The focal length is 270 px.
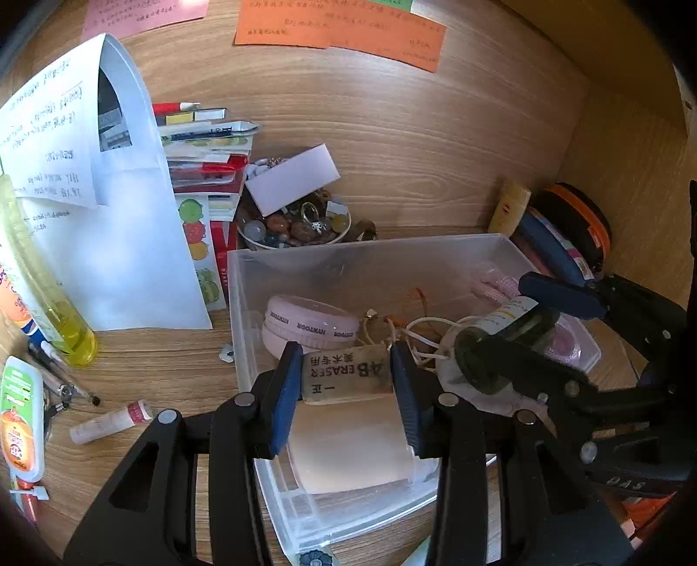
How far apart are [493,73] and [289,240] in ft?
1.05

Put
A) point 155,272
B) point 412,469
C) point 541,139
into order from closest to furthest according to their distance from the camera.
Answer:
point 412,469 < point 155,272 < point 541,139

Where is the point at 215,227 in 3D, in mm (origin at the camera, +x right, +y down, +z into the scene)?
(-94, -39, 171)

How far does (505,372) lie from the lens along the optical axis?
0.349 feet

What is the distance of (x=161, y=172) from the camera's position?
103 mm

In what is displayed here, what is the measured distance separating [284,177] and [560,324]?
0.787 feet

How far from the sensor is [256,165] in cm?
21.1

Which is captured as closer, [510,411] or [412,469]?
[412,469]

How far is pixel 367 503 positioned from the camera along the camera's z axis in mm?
124

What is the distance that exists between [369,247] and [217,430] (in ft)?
0.51

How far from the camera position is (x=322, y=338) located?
0.480 ft

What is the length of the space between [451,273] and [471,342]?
0.431 ft

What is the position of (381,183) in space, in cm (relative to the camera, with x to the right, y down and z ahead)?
(4.0, -11.9, 30.5)

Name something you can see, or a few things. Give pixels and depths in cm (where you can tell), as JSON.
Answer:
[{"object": "clear plastic bin", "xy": [244, 279]}, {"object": "small white box", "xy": [292, 179], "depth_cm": 20.0}, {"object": "wooden desk", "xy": [153, 370], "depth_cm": 16.1}, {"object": "lip balm tube", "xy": [111, 421]}, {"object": "folded white sheet", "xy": [118, 227]}, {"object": "yellow bottle", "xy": [57, 314]}]

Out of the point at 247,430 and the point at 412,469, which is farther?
the point at 412,469

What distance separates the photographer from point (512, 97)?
0.808ft

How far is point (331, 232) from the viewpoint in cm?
22.9

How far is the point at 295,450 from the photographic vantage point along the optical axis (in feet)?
0.33
